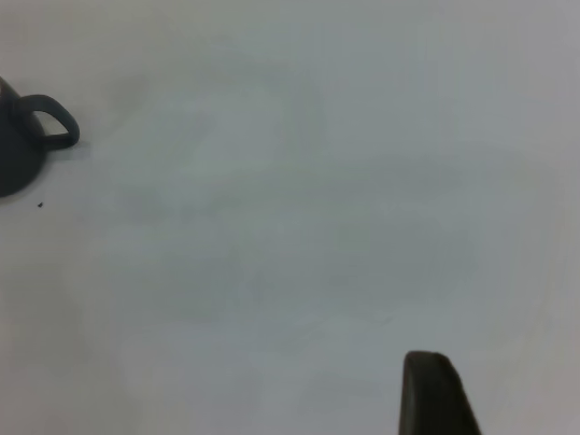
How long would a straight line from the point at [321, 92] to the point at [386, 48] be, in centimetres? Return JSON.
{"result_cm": 7.9}
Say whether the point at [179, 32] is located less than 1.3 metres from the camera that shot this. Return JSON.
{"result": true}
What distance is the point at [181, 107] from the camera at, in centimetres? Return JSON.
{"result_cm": 59.4}
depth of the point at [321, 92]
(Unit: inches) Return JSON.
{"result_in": 23.4}
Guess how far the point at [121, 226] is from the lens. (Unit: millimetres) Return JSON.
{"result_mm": 537}
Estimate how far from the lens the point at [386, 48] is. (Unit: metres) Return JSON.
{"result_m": 0.616}
